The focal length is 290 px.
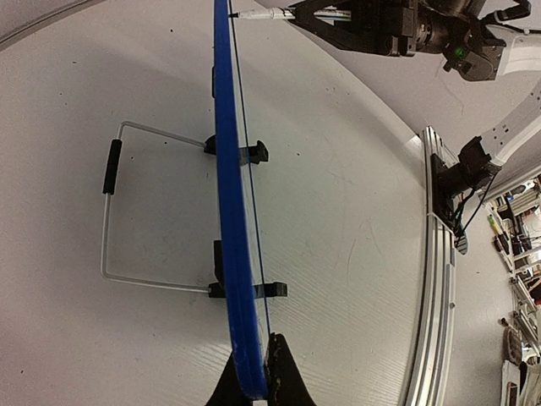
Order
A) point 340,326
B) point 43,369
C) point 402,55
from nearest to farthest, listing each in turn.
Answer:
point 43,369
point 402,55
point 340,326

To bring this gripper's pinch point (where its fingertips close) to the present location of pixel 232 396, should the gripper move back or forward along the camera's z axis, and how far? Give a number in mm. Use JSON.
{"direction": "back", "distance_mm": 36}

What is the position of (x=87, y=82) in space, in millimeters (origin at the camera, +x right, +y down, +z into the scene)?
(-211, -138, 283)

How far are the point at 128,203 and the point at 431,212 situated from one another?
0.527 metres

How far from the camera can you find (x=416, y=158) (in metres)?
0.595

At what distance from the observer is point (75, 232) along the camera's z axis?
217mm

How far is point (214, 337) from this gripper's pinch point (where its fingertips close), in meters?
0.169

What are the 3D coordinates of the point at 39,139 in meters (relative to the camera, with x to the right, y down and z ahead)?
(-0.229, -0.060, 0.229)

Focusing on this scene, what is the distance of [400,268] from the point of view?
0.403m

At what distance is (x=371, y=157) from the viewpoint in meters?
0.491

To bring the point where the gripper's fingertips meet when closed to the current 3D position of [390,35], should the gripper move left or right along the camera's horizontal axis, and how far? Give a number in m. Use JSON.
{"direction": "right", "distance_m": 0.113}

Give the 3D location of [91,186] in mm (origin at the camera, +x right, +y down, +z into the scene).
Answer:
(-164, -11, 242)

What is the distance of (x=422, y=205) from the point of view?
519 millimetres

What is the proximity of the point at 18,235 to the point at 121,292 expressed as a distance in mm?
109

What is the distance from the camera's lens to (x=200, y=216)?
0.287 metres

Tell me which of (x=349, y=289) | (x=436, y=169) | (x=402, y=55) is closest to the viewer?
(x=402, y=55)

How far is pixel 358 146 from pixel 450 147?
1.376 feet

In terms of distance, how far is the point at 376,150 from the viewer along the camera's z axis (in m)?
0.513

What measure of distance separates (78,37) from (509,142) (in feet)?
2.399

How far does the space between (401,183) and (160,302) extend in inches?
18.28

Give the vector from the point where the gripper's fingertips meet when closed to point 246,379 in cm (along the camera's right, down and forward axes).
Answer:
(-0.4, -1.1, -3.7)

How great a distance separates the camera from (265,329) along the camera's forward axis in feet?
0.867

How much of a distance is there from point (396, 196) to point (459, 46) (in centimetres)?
28.7

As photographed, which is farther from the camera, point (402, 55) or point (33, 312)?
point (402, 55)

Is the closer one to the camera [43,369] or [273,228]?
[43,369]

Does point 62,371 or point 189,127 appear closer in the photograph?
point 62,371

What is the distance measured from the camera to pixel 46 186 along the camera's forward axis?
0.218 m
